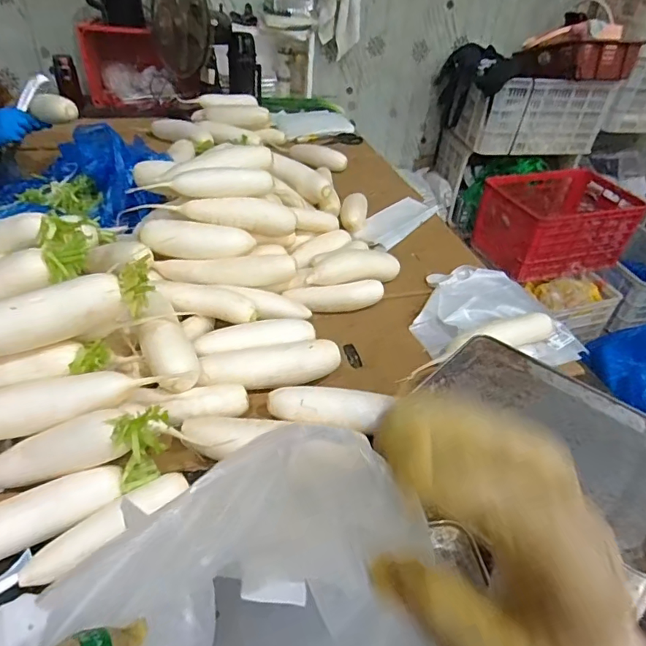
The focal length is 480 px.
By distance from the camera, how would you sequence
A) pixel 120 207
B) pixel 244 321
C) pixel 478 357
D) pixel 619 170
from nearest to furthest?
pixel 478 357, pixel 244 321, pixel 120 207, pixel 619 170

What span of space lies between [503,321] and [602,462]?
35.1 cm

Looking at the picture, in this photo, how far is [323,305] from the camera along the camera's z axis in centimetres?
94.6

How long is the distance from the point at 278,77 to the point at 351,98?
0.338 metres

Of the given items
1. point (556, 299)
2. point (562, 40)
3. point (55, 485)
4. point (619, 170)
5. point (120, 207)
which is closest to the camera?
point (55, 485)

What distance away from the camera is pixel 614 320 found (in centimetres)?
213.6

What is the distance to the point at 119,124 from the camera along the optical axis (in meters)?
1.505

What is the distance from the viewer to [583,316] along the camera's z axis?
2022mm

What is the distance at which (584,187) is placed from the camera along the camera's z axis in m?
2.061

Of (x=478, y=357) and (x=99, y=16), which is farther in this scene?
(x=99, y=16)

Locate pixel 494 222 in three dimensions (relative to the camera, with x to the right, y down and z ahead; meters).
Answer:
(0.727, -0.426, 2.027)

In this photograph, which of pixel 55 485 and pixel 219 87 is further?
pixel 219 87

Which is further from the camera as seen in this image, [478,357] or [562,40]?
[562,40]

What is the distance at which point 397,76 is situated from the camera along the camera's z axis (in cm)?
194.2

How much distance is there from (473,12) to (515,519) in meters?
2.068

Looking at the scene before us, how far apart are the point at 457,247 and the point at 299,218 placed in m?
0.393

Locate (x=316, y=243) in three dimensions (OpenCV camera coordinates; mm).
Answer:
(-14, -177, 1068)

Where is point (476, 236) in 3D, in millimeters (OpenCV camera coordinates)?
(702, -395, 2180)

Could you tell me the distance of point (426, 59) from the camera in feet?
6.202

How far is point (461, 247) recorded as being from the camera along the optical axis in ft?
3.825

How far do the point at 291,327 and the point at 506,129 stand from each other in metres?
1.450

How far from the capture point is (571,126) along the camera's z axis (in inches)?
72.55

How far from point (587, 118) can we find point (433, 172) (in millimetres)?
632
